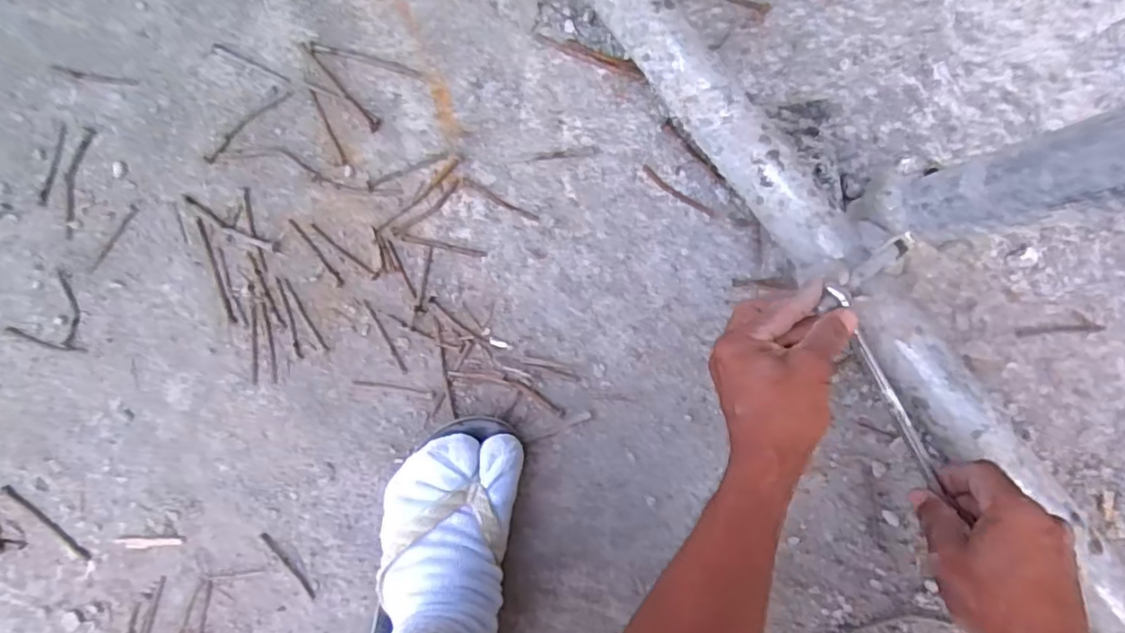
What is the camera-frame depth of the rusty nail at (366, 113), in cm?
53.8
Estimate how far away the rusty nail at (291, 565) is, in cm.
55.7
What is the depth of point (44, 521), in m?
0.565
